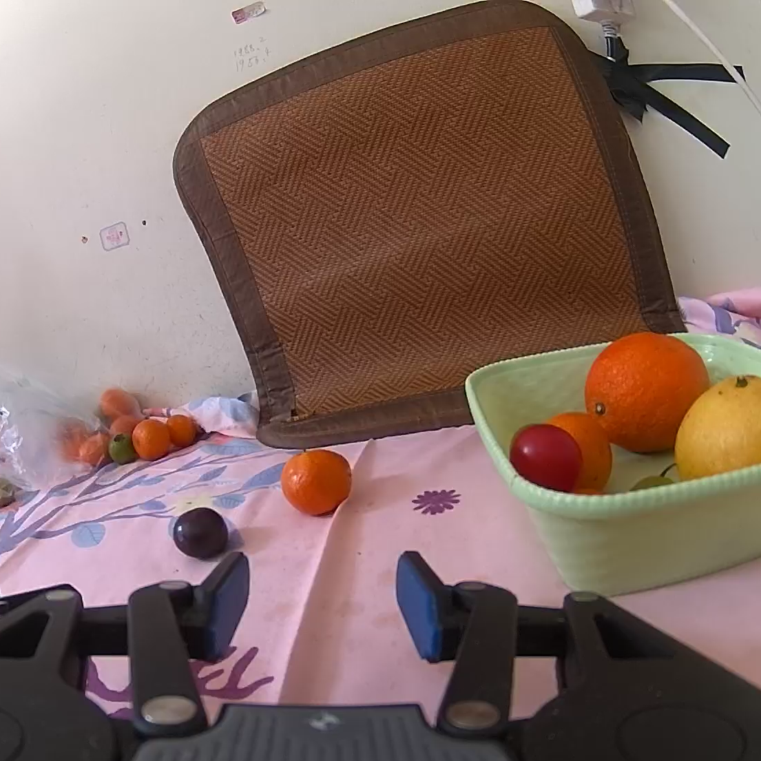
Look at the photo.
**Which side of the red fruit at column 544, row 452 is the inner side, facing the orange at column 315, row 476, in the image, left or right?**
left

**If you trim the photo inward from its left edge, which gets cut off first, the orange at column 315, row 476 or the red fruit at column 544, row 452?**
the orange

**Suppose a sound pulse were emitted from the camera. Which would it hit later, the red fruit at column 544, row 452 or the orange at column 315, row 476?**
the orange

